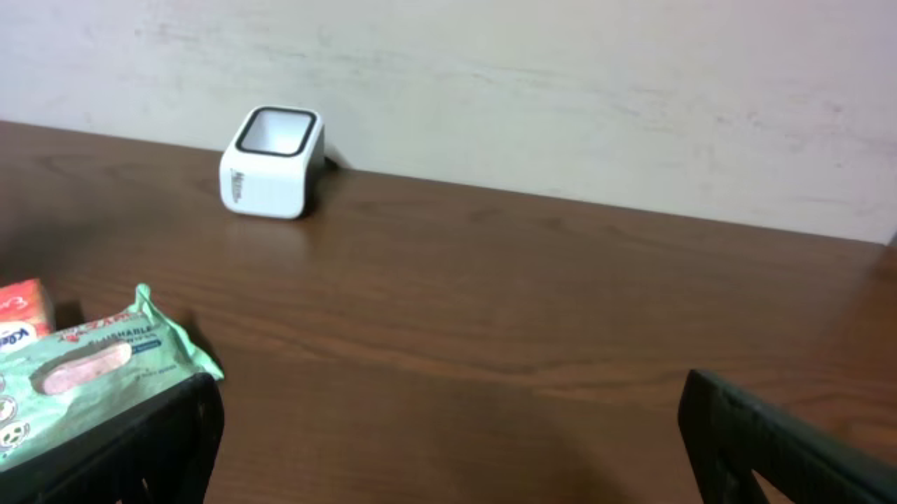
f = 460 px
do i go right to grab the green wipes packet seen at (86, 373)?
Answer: no
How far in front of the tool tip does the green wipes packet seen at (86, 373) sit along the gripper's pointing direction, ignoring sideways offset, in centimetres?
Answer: Close to 12.3 centimetres.
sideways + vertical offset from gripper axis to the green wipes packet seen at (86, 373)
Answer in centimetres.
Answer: Go 19.7 centimetres left and 9.3 centimetres down.
